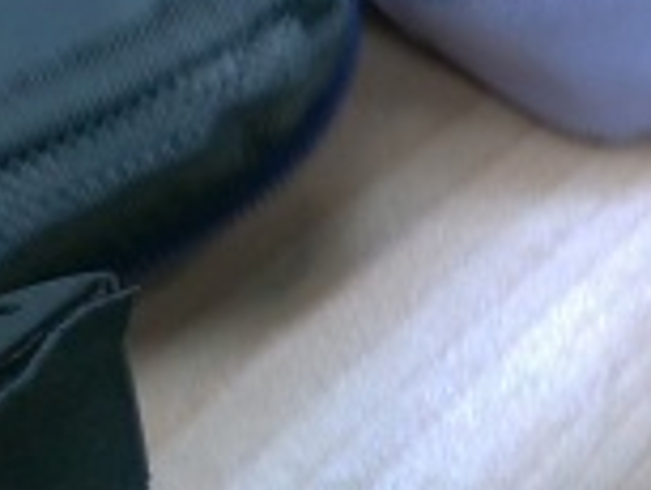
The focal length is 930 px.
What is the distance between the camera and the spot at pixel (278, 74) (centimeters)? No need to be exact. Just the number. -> 13
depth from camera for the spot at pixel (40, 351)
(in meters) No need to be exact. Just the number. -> 0.08
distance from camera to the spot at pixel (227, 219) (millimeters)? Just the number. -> 134
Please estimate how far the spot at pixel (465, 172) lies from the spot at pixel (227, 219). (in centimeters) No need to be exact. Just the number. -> 4
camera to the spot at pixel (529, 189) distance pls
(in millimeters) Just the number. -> 153
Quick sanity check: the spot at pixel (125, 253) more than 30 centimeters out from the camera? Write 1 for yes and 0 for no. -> 0
